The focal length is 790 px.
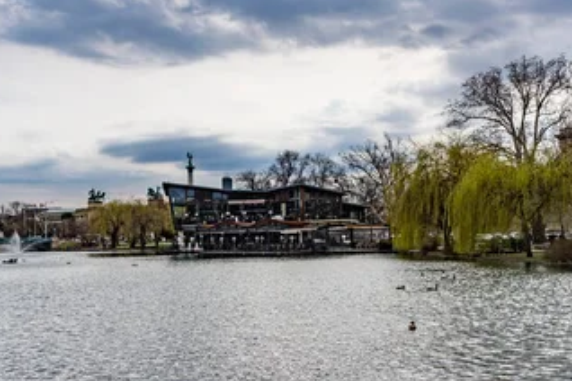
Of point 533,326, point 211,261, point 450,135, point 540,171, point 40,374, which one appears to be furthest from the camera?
point 211,261

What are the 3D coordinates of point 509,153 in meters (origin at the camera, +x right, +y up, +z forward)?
(16.92, 2.78, 60.38)

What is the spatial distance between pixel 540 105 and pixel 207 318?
151 ft

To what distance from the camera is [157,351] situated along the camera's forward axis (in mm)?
16949

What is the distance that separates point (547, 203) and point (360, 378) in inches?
1771

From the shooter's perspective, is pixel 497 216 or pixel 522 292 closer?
pixel 522 292

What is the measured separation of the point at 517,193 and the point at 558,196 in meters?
2.96

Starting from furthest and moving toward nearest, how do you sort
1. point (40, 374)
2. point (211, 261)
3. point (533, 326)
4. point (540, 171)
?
1. point (211, 261)
2. point (540, 171)
3. point (533, 326)
4. point (40, 374)

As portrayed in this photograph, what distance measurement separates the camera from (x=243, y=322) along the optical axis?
22.1 meters

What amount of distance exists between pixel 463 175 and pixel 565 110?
368 inches

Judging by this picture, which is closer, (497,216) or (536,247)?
(497,216)

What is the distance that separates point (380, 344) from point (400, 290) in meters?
14.8

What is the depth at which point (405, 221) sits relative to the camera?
2495 inches

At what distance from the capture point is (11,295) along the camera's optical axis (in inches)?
1408

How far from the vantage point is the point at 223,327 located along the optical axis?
825 inches

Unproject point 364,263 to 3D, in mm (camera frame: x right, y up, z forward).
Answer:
(5945, -5558, 60435)

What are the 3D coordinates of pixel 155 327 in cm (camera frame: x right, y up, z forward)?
(-352, -372, 2129)

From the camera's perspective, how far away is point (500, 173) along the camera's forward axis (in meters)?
53.9

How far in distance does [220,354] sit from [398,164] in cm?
4997

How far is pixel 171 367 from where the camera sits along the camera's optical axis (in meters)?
14.9

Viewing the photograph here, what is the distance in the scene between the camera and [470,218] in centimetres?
5400

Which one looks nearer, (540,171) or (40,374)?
(40,374)

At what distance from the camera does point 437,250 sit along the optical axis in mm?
69766
